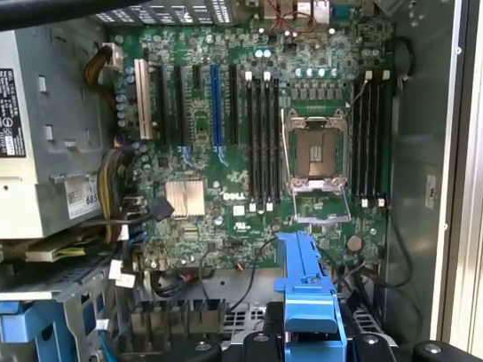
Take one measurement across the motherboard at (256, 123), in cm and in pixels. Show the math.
Real span: about 26.4 cm
Endpoints: (252, 20), (261, 245)
Span in the image = sqrt((261 - 252)^2 + (245 - 20)^2) = 225 px
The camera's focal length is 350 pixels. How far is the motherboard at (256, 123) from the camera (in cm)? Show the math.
Depth = focal length * real span / span in the image = 350 * 26.4 / 225 = 41.1 cm
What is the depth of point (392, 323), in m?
0.435
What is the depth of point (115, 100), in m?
0.399
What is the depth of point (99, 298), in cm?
37.2
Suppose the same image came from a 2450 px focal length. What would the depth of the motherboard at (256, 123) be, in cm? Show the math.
Depth = focal length * real span / span in the image = 2450 * 26.4 / 225 = 287.5 cm
